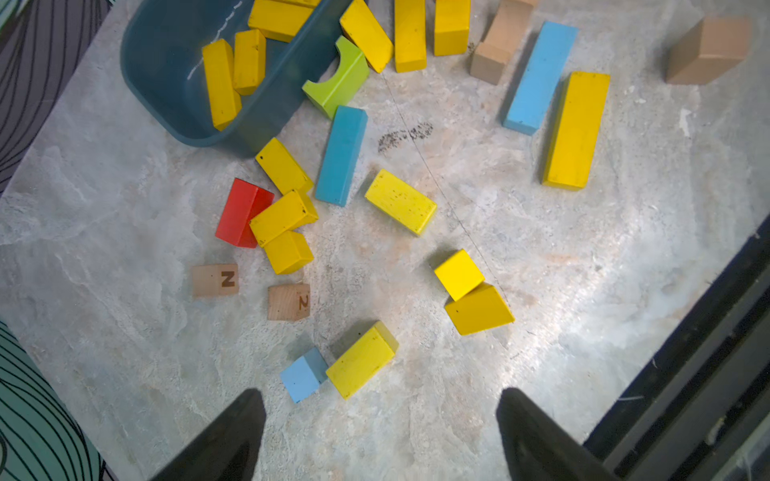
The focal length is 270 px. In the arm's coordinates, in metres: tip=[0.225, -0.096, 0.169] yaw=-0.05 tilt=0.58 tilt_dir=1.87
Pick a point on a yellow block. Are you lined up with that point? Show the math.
Yellow block: pixel (480, 310)
Going straight down, the gripper lands at: (418, 314)
Gap right in the picture ~ 0.052 m
Gap up in the picture ~ 0.009 m
Picture right, in the arm's axes = (cos(yaw), sin(yaw)) = (cos(-0.05), sin(-0.05)) = (0.999, -0.050)
Picture up, in the arm's axes = (-sin(yaw), cos(yaw)) = (0.050, 0.999)
Move = gap right * picture right + gap up * picture up = 0.052 * (0.999, -0.050) + 0.009 * (0.050, 0.999) = (0.052, 0.006) m
New position = tip + move = (0.225, -0.096) + (0.052, 0.006) = (0.277, -0.090) m
Distance to move = sqrt(0.052**2 + 0.006**2) = 0.052 m
Lined up (within 0.02 m)? 0.052 >= 0.02, so no
